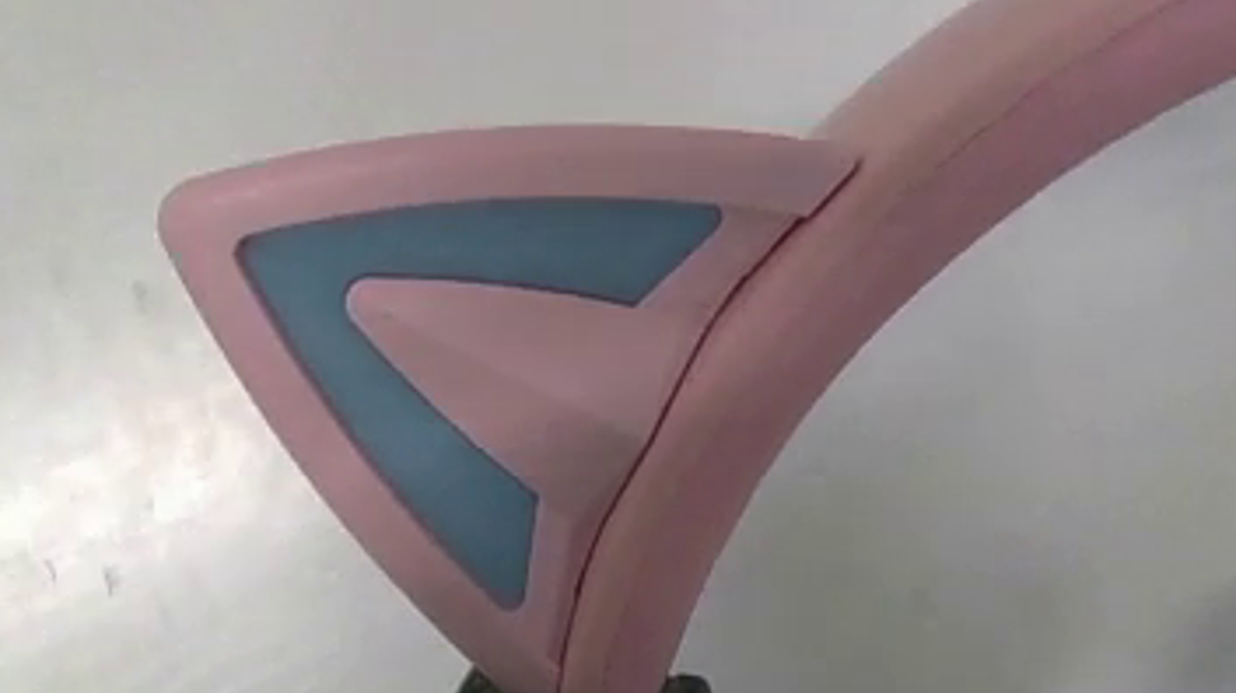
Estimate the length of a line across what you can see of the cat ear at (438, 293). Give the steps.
Actual span ≈ 3.8 cm
Endpoints: (222, 173), (659, 416)
Apparent span = √((659 - 222)² + (416 - 173)²) = 500 px
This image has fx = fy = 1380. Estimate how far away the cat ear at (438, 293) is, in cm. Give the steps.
Depth = focal length × actual span / apparent span = 1380 × 3.8 / 500 = 10.5 cm
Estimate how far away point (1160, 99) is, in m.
0.101
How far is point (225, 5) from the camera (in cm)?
24.6
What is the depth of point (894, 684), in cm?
28.6
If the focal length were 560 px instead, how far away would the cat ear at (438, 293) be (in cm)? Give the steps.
Depth = focal length × actual span / apparent span = 560 × 3.8 / 500 = 4.3 cm
